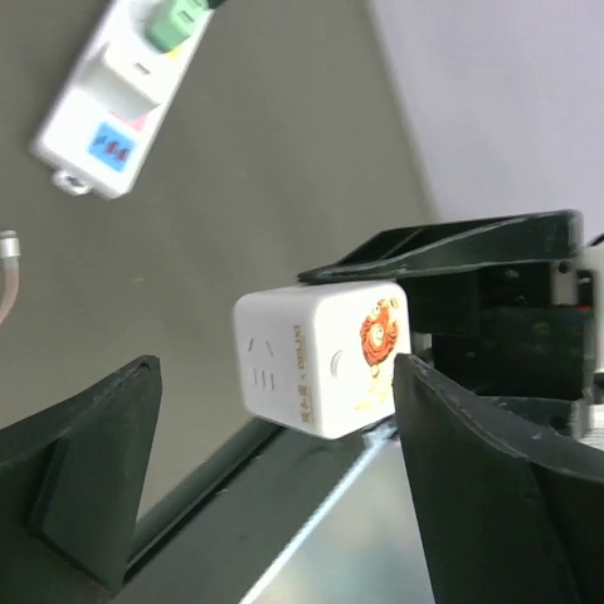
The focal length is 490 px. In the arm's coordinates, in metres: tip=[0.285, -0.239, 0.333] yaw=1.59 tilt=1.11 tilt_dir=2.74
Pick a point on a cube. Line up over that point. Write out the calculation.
Cube: at (322, 359)
Going straight down, the gripper lands at: (30, 354)
Gap right in the image ≈ 0.036 m
Gap up in the image ≈ 0.001 m
Image right, in the arm's axes = (cos(yaw), sin(yaw)) = (cos(1.59), sin(1.59)) = (-0.019, 1.000)
Image up, in the arm's axes = (-sin(yaw), cos(yaw)) = (-1.000, -0.019)
Move = gap right * image right + gap up * image up = 0.036 * (-0.019, 1.000) + 0.001 * (-1.000, -0.019) = (-0.002, 0.036) m
New position = tip + move = (0.285, -0.239) + (-0.002, 0.036) = (0.283, -0.203) m
Distance to move = sqrt((-0.002)^2 + 0.036^2) = 0.036 m
Lined up before the move (within 0.02 m)? 0.036 >= 0.02, so no
